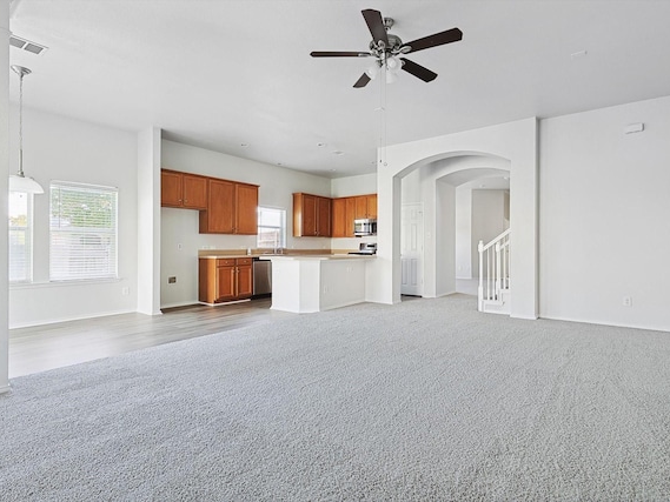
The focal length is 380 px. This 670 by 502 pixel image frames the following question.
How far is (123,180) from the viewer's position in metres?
6.14

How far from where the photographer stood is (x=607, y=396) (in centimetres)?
265

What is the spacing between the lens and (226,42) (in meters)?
3.50

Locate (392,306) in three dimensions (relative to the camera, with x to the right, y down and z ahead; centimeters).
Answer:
(103, 99, 670)

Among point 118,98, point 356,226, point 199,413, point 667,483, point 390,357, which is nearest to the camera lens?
point 667,483

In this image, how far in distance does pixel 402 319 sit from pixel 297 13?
13.2 ft

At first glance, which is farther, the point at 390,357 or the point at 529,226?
the point at 529,226

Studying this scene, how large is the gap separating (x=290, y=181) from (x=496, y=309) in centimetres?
553

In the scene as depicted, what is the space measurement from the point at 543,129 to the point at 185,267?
646cm

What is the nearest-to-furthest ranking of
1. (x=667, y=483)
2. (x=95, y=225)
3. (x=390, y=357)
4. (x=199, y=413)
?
1. (x=667, y=483)
2. (x=199, y=413)
3. (x=390, y=357)
4. (x=95, y=225)

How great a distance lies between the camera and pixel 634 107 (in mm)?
4852

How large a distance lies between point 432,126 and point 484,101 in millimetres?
1098

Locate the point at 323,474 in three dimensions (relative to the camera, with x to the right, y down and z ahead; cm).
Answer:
(-5, 106, 179)

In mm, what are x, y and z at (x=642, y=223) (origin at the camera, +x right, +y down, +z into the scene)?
(4000, -351, 4807)

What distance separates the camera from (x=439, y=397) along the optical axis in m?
2.66

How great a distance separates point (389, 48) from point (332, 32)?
1.79 feet

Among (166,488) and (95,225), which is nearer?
(166,488)

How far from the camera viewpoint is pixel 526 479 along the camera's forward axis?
1729 millimetres

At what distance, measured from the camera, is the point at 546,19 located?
3.07 meters

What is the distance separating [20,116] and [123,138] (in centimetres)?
130

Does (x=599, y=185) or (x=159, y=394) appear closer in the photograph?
(x=159, y=394)

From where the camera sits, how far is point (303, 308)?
6.31 m

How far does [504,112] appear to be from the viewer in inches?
206
